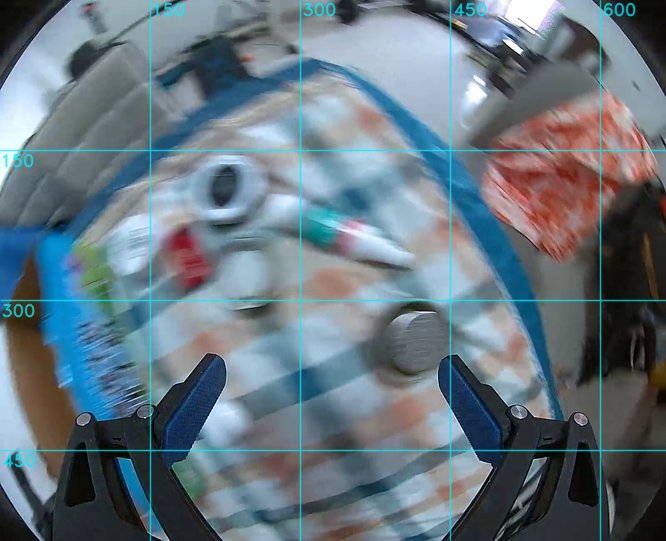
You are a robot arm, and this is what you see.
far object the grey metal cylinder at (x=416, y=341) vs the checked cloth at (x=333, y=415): the checked cloth
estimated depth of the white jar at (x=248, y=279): 23.7 centimetres
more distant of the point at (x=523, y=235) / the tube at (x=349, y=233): the point at (x=523, y=235)
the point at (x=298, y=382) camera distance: 23.4 centimetres
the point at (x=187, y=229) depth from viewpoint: 25.4 centimetres
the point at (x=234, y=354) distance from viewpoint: 24.1 centimetres
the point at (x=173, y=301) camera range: 24.9 centimetres
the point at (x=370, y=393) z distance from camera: 23.1 centimetres
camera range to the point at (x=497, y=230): 23.9 centimetres
